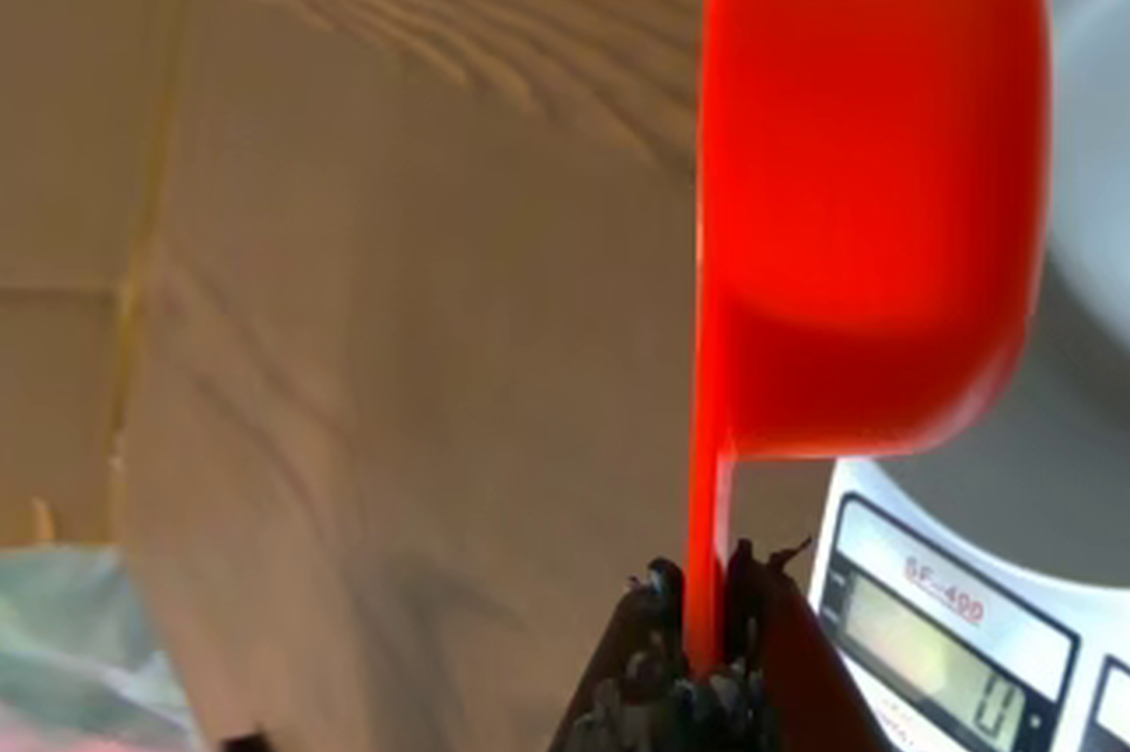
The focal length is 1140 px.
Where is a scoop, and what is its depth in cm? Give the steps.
Location: (872, 120)
Endpoints: (702, 250), (1038, 263)
Apparent size = sqrt((1038 - 702)^2 + (263 - 250)^2) = 336 px
True size: about 2.8 cm
Depth = focal length * true size / apparent size = 1140 * 2.8 / 336 = 9.5 cm
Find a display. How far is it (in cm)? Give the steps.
Location: (956, 680)
Endpoints: (848, 609), (1019, 723)
Apparent size = sqrt((1019 - 848)^2 + (723 - 609)^2) = 206 px
True size: about 4.9 cm
Depth = focal length * true size / apparent size = 1140 * 4.9 / 206 = 27.1 cm
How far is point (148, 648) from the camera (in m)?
0.989
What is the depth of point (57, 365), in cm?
85.6
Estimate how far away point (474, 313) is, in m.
0.468
